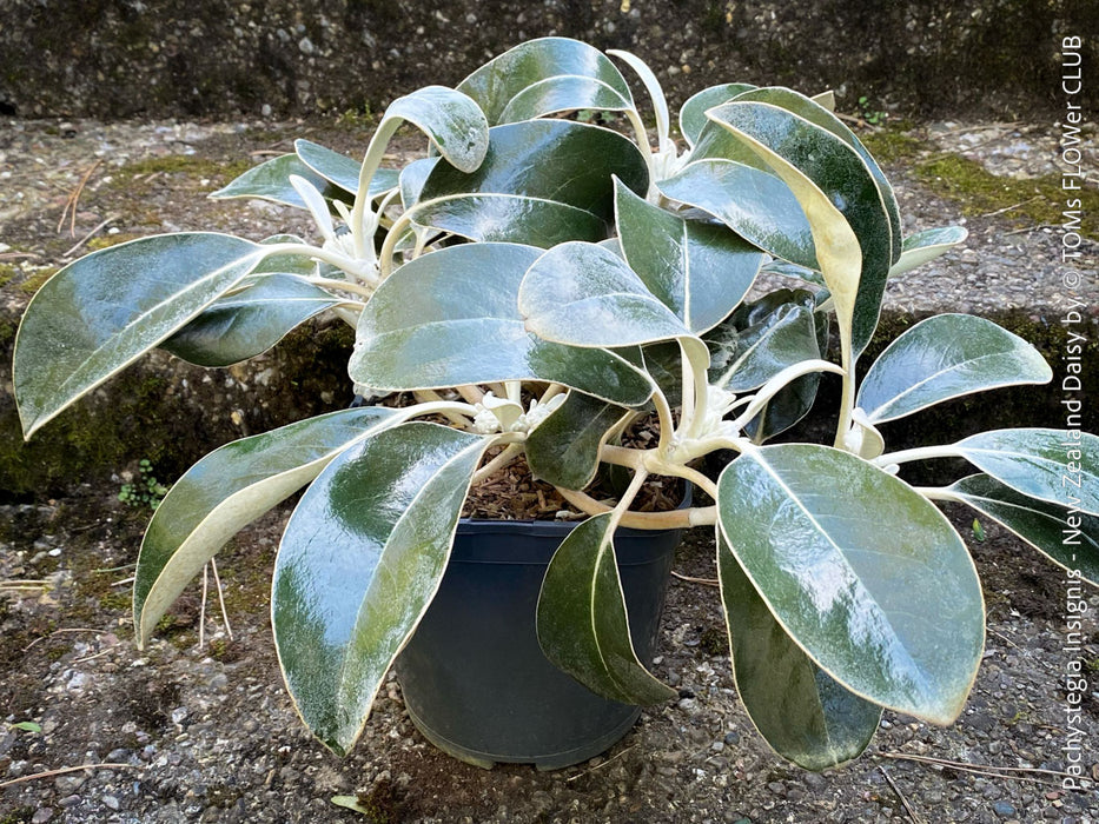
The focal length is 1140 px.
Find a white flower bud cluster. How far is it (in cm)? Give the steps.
Position in the image: (511, 414)
Edges: (474, 419), (563, 401)
Apparent span = √((563 − 474)² + (419 − 401)²) = 91 px
Real span ≈ 4.8 cm
Depth = focal length × real span ÷ apparent span = 1140 × 4.8 ÷ 91 = 60.1 cm
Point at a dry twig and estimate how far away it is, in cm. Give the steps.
Position in the image: (981, 769)
Edges: (880, 755), (1073, 776)
Apparent span = √((1073 − 880)² + (776 − 755)²) = 194 px
Real span ≈ 12.6 cm
Depth = focal length × real span ÷ apparent span = 1140 × 12.6 ÷ 194 = 74.0 cm
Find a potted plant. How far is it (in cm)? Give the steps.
Position in the image: (567, 367)
Edges: (39, 293), (1094, 483)
Apparent span = √((1094 − 39)² + (483 − 293)²) = 1072 px
Real span ≈ 53.1 cm
Depth = focal length × real span ÷ apparent span = 1140 × 53.1 ÷ 1072 = 56.5 cm
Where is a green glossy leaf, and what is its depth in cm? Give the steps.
Position in the image: (365, 569)
Edges: (304, 719), (424, 425)
Apparent span = √((424 − 304)² + (719 − 425)²) = 318 px
Real span ≈ 14.3 cm
Depth = focal length × real span ÷ apparent span = 1140 × 14.3 ÷ 318 = 51.3 cm
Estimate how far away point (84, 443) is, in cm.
93.0
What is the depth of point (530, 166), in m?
0.603
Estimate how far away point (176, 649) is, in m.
0.828
